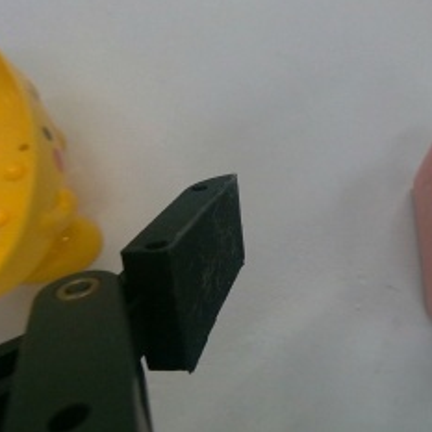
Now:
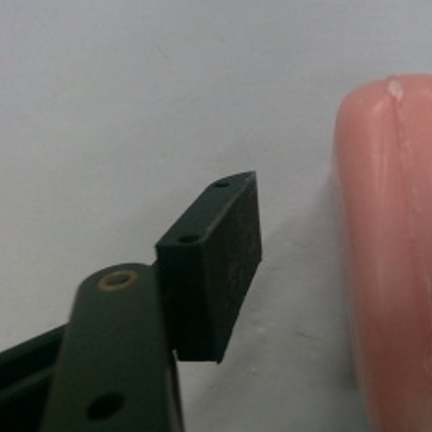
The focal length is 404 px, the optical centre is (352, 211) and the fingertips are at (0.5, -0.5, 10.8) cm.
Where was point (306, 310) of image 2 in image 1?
[394, 271]
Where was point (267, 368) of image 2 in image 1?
[368, 307]
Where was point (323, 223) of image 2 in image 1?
[404, 220]
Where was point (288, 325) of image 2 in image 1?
[381, 280]
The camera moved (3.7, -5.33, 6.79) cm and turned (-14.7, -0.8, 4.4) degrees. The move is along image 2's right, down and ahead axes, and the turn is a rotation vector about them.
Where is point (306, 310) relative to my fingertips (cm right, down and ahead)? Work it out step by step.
Same point in image 1: (394, 271)
Lens distortion: small
With the camera's turn undone = (394, 271) rotated by (14.7, 0.8, -4.4) degrees = (400, 163)
Disparity in y = 163 − 310 = -147 px
Pixels from centre = 163 − 211 = -48 px
Depth = (focal length × move down − pixels from centre × move ahead) ÷ disparity = (404 × (-5.33) − (-48) × 6.79) ÷ (-147) = (-2153.32 − (-325.92)) ÷ (-147) = -1827.4 ÷ (-147) = 12.4 cm
Right of the camera = (x − centre x) × depth ÷ focal length = (306 − 352) × 12.4 ÷ 404 = -1.4 cm
Down from the camera = (y − centre y) × depth ÷ focal length = (310 − 211) × 12.4 ÷ 404 = 3.0 cm
From the fingertips = (right, down, depth) − fingertips = (-1.4, 3.0, 12.4) − (0.5, -0.5, 10.8) = (-1.9, 3.5, 1.6) cm
Is that point where the fingertips would close? no
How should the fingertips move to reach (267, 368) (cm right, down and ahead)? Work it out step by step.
Same point in image 1: (368, 307)
Lens distortion: small
With the camera's turn undone = (368, 307) rotated by (14.7, 0.8, -4.4) degrees = (376, 200)
Disparity in y = 200 − 368 = -168 px
Pixels from centre = 200 − 211 = -11 px
Depth = (focal length × move down − pixels from centre × move ahead) ÷ disparity = (404 × (-5.33) − (-11) × 6.79) ÷ (-168) = (-2153.32 − (-74.69)) ÷ (-168) = -2078.63 ÷ (-168) = 12.4 cm
Right of the camera = (x − centre x) × depth ÷ focal length = (267 − 352) × 12.4 ÷ 404 = -2.6 cm
Down from the camera = (y − centre y) × depth ÷ focal length = (368 − 211) × 12.4 ÷ 404 = 4.8 cm
From the fingertips = (right, down, depth) − fingertips = (-2.6, 4.8, 12.4) − (0.5, -0.5, 10.8) = (-3.1, 5.3, 1.6) cm
Is that point where the fingertips would close? no
